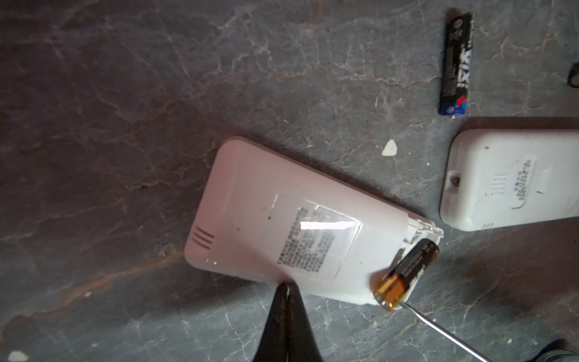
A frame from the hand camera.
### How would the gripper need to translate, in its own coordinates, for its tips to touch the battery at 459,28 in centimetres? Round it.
Right by 8 cm, up by 10 cm and forward by 5 cm

